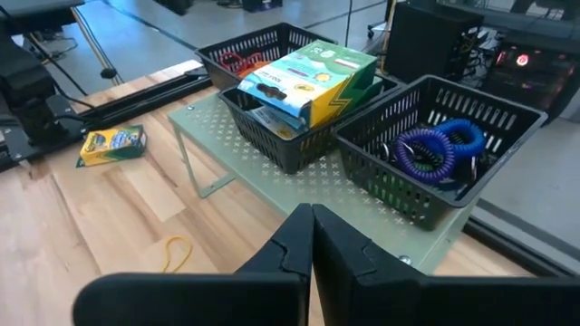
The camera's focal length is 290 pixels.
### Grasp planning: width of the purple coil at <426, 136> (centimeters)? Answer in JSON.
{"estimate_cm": 4.4}

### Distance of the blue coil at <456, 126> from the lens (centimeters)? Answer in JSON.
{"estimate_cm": 27.5}

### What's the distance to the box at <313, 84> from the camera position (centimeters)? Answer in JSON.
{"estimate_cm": 24.2}

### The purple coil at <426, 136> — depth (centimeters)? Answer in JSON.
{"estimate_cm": 26.1}

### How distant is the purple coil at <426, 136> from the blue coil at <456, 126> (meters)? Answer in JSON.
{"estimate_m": 0.040}

